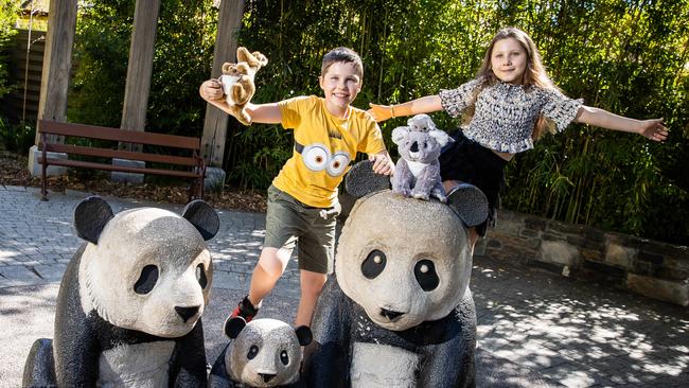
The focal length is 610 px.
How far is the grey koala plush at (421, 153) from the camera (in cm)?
195.5
